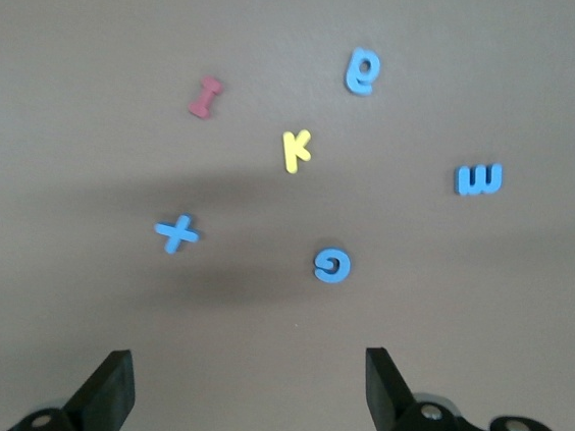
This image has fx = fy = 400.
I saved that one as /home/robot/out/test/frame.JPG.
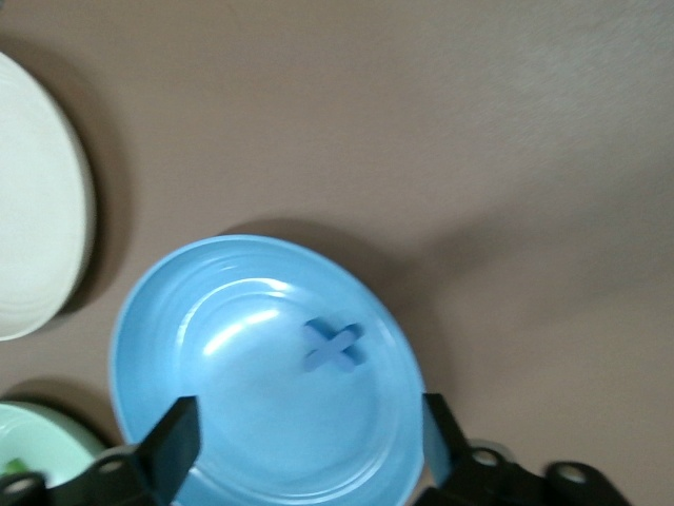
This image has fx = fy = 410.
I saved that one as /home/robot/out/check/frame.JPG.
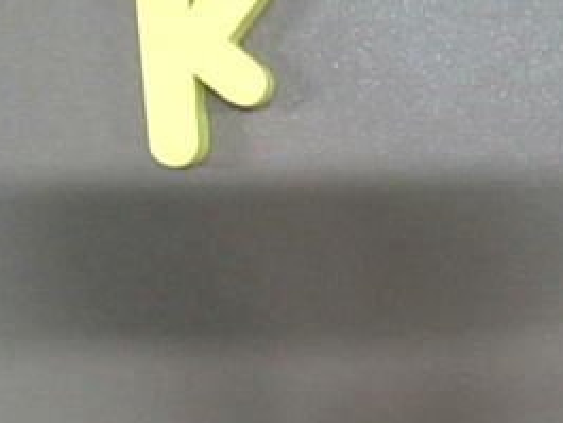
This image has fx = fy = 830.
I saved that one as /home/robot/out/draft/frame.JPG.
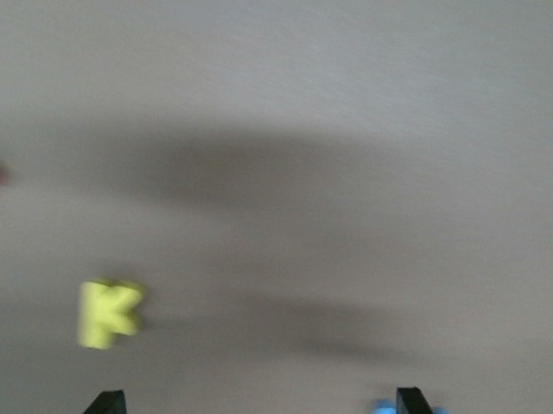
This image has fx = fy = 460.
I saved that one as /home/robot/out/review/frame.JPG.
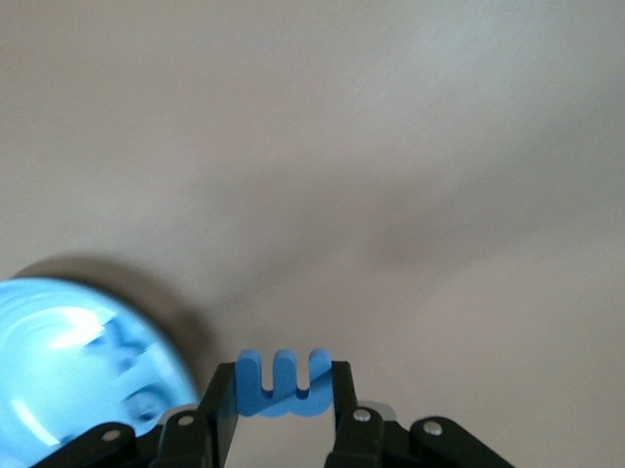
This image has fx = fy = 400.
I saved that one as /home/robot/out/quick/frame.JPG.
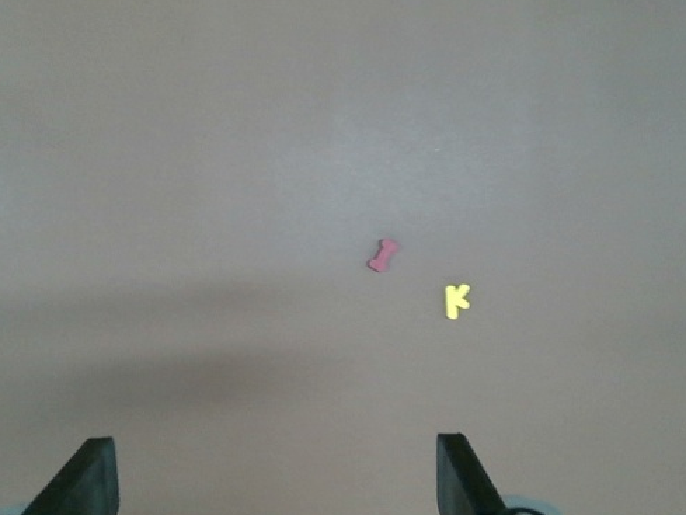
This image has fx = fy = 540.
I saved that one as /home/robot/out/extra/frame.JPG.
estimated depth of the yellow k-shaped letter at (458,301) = 21 inches
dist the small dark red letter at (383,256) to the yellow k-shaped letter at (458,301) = 3 inches
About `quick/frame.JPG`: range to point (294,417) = 11 inches
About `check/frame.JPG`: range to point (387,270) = 9 inches
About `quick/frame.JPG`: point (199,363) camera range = 11 inches
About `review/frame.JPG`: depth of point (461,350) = 9 inches
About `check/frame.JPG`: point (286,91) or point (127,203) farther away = point (127,203)
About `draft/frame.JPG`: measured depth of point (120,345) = 6 inches
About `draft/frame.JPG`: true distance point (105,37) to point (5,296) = 2 inches
